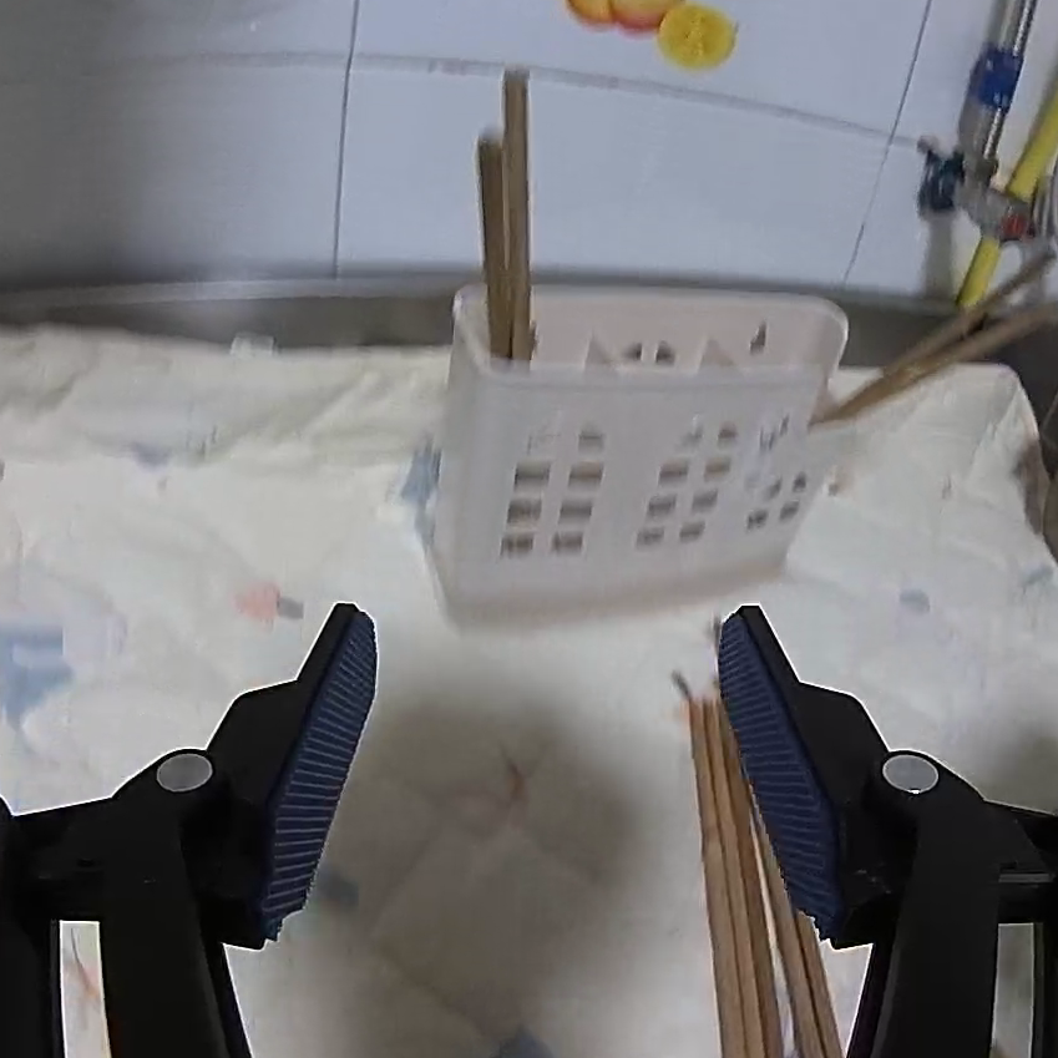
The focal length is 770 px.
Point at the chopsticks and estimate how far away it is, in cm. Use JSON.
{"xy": [738, 943], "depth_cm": 23.0}
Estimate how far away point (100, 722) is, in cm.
26.0
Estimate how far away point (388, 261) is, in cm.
39.3
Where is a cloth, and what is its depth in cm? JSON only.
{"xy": [141, 545], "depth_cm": 33.4}
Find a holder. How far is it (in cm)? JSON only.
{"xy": [641, 471], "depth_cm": 31.3}
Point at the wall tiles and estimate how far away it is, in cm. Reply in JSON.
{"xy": [40, 147], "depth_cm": 29.6}
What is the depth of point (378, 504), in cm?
40.0
